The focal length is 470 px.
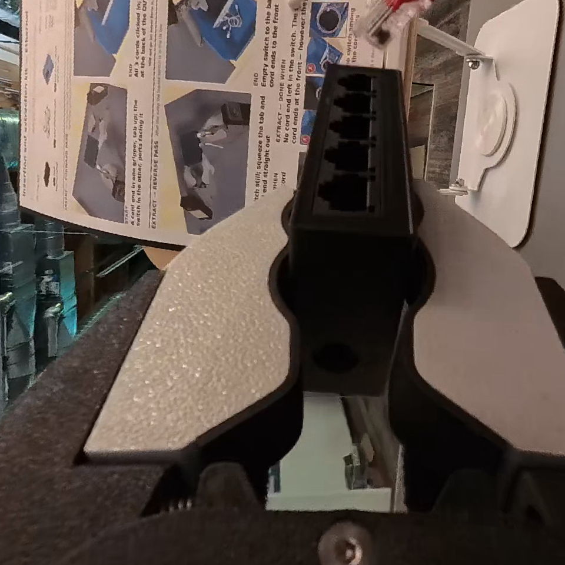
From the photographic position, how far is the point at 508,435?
0.210ft

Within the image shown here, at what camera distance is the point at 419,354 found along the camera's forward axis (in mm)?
76

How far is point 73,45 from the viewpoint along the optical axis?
464 mm

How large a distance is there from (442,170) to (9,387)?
11.093 ft

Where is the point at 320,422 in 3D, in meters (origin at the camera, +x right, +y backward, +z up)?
(0.442, -5.078, -1.391)

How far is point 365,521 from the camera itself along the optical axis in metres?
0.056

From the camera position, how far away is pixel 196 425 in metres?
0.071

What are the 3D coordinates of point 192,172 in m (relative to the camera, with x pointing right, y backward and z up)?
(-0.076, -0.424, 0.100)

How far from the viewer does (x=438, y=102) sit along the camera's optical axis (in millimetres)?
2541

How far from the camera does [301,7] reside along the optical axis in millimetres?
357

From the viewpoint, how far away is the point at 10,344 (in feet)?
12.307

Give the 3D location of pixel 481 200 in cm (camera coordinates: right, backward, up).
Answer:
(21.2, -46.8, 8.7)

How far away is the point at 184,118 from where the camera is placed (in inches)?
16.32
